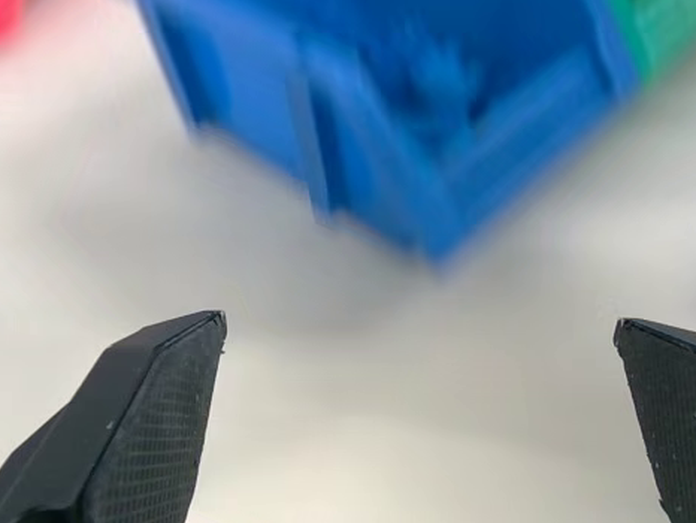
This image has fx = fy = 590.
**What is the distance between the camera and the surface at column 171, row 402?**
The camera is 0.077 meters from the surface at column 171, row 402.

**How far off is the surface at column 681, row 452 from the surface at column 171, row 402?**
Close to 0.069 meters.

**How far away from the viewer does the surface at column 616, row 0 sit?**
That's 0.218 meters.

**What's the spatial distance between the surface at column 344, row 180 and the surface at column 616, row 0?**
That's roughly 0.121 meters.

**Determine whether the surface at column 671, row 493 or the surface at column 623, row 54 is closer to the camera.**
The surface at column 671, row 493 is the nearer one.

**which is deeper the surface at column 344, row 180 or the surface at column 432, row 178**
The surface at column 344, row 180.

